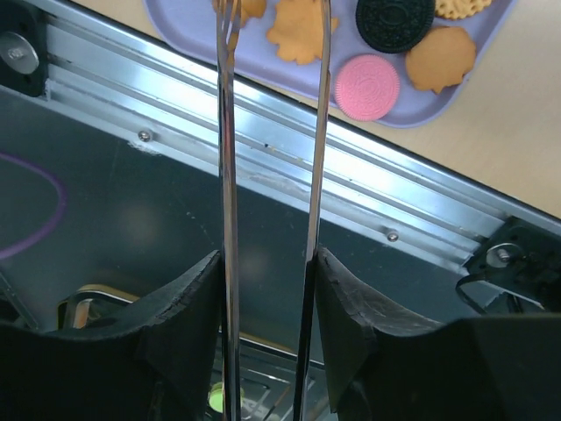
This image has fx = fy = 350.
How far from the camera would you say the pink round is? -> 23.7cm.
Point to a black round, then give the depth in cm. -> 394,19, 20.7cm
